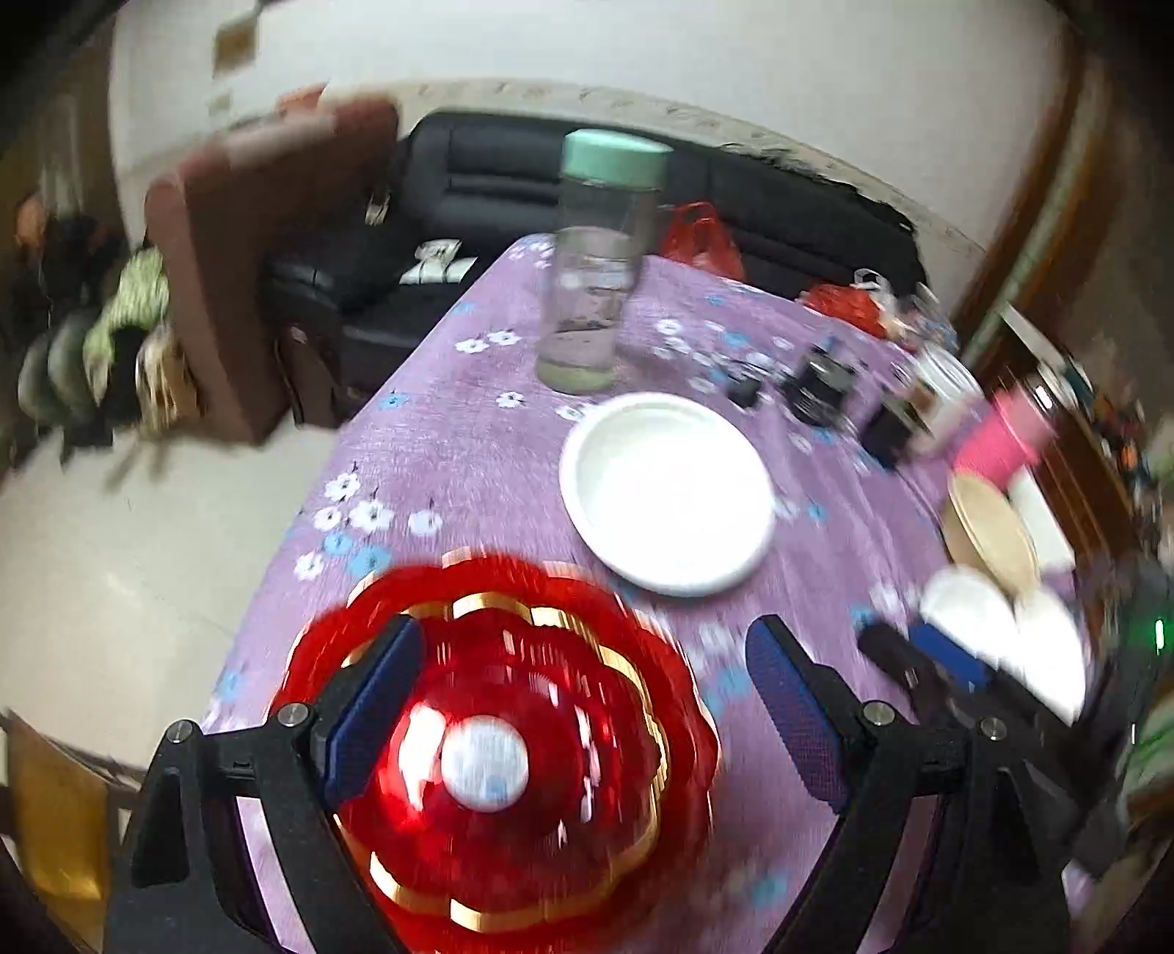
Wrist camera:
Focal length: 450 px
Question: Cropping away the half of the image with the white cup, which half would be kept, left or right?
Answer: Left

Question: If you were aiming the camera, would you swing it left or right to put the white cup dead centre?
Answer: Right

